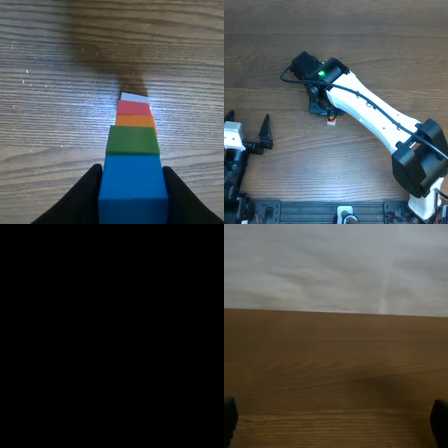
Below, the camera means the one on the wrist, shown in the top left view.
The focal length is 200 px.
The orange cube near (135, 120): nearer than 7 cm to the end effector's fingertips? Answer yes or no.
yes
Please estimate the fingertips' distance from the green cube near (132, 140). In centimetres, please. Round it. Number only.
2
